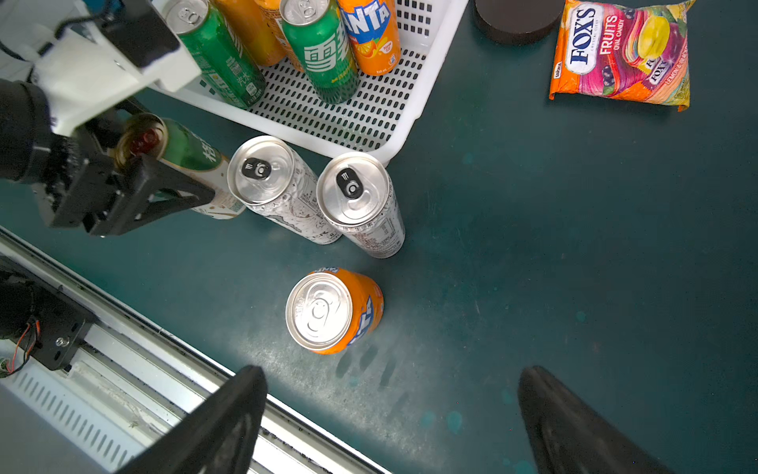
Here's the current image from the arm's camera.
Left or right: which way does the green Sprite can at (324, 57) travel to reach the drink can at (192, 159) in this shot?
left

Does 10 inches of forward motion undershoot the drink can at (192, 159), in terms of where the gripper's fingertips end up? Yes or no?
no

In which vertical direction within the image would the gripper move away from the green Sprite can at (324, 57)?
down

